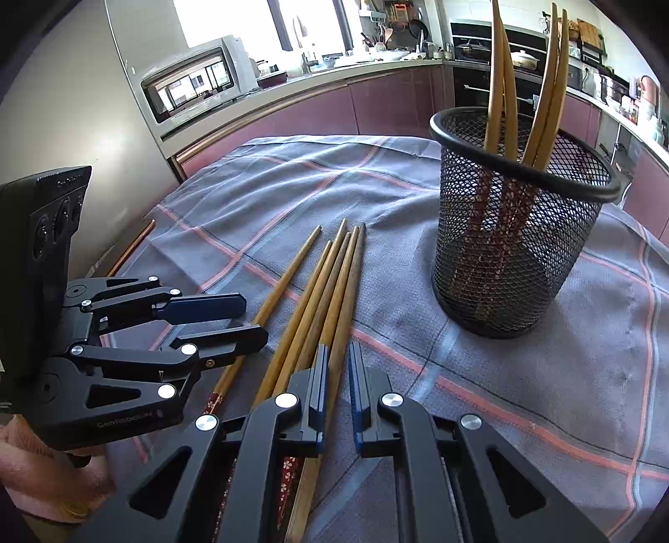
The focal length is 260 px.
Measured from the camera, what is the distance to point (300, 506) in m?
0.09

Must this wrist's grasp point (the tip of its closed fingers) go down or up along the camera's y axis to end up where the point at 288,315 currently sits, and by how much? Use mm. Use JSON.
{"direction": "up", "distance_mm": 20}

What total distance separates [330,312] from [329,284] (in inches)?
0.88

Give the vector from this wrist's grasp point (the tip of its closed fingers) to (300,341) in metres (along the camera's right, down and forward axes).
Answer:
(-0.022, -0.007, 0.012)

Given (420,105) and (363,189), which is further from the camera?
(420,105)

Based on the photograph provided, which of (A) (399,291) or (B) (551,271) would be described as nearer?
(B) (551,271)

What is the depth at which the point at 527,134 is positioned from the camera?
0.300ft

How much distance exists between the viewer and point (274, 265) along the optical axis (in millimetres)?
190

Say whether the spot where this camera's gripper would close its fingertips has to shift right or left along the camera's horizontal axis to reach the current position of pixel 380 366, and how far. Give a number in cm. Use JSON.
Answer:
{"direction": "right", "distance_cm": 2.2}

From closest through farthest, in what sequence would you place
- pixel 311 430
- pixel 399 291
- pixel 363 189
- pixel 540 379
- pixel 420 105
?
1. pixel 311 430
2. pixel 540 379
3. pixel 399 291
4. pixel 363 189
5. pixel 420 105

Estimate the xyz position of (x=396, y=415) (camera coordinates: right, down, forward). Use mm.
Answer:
(19, 41, 74)

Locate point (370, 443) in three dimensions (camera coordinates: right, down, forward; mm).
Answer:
(10, 47, 67)

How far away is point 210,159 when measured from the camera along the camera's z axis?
52.7cm

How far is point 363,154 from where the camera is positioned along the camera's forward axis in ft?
0.90

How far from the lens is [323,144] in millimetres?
315

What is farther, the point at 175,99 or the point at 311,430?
the point at 175,99

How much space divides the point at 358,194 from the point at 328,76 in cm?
81.3

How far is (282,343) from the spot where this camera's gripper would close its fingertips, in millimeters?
36

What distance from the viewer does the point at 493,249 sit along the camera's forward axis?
8.9cm

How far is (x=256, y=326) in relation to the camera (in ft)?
0.45

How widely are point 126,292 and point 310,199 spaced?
0.18 m

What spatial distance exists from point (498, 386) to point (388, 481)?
0.229ft

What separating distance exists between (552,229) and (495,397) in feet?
0.27

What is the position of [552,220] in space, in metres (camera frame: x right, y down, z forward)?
(0.074, -0.024, 0.063)

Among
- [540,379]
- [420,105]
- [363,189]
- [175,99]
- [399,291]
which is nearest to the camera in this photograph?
[540,379]

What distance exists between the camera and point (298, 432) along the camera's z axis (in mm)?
69

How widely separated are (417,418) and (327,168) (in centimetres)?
27.4
